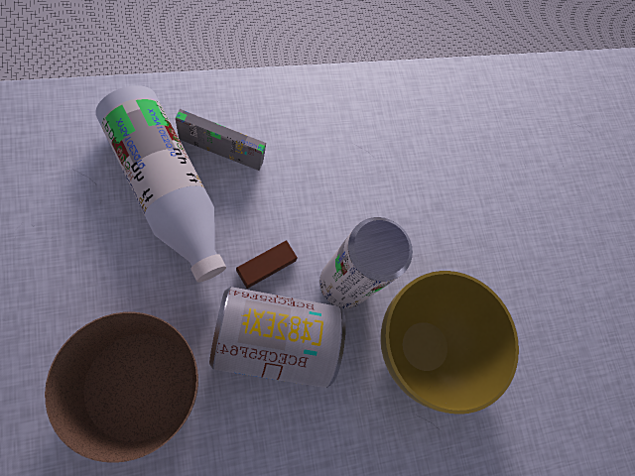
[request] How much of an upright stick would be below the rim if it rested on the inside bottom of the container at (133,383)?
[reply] ~3 inches
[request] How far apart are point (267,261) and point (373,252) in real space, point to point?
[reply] ~6 inches
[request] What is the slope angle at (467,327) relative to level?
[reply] ~49 degrees
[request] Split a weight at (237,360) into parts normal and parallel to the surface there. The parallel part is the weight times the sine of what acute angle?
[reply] ~49 degrees
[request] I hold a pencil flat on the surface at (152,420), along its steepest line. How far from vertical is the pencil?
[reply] ~90 degrees
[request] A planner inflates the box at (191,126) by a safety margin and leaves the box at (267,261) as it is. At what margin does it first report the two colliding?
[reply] ~3 inches
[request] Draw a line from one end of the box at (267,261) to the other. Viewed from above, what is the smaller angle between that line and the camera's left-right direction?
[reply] ~32 degrees
